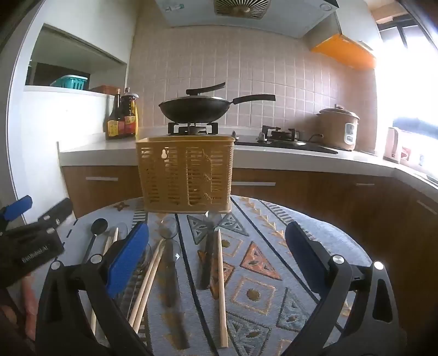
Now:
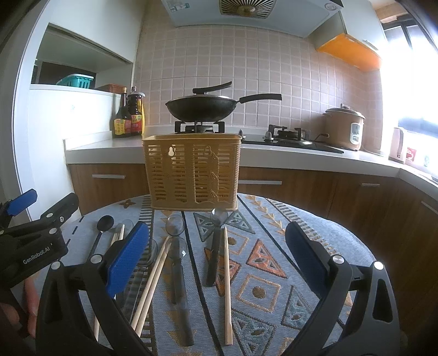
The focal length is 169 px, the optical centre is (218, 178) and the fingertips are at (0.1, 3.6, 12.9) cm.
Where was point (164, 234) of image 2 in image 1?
[158, 236]
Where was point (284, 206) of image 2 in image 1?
[278, 207]
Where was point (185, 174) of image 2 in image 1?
[178, 176]
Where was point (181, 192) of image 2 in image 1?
[174, 194]
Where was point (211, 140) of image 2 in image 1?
[204, 142]
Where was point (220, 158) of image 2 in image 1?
[213, 160]
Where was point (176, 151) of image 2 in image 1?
[169, 153]
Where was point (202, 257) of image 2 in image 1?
[195, 260]
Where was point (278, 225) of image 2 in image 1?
[272, 227]
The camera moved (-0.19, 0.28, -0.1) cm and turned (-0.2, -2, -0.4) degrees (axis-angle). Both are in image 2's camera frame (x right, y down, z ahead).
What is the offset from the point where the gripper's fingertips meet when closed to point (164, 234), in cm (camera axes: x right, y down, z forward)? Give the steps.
Match in image 1: (158, 236)
Lens distortion: small
Without the rotation = (158, 236) rotated by (0.2, 2, 0.4) degrees = (164, 234)
Disparity in x = 164 - 164 = 0 px, too small to triangulate
Depth: about 26.2 cm
Right of the camera: about -9.1 cm
Down from the camera: about 9.3 cm
Offset = (right, down, depth) - fingertips = (-9.1, 9.3, 26.2) - (0.1, 3.6, 12.9) = (-9.2, 5.7, 13.3) cm
Would the fingertips close on that exact spot? no
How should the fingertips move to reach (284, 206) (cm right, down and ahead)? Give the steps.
Match in image 1: (278, 207)
Lens distortion: small
Without the rotation = (278, 207) rotated by (0.2, 2, 0.4) degrees = (284, 207)
Disparity in y = 207 - 206 = 1 px, too small to triangulate
Depth: about 35.0 cm
Right of the camera: about 14.6 cm
Down from the camera: about 6.1 cm
Offset = (right, down, depth) - fingertips = (14.6, 6.1, 35.0) - (0.1, 3.6, 12.9) = (14.5, 2.5, 22.1) cm
Would the fingertips close on that exact spot? no
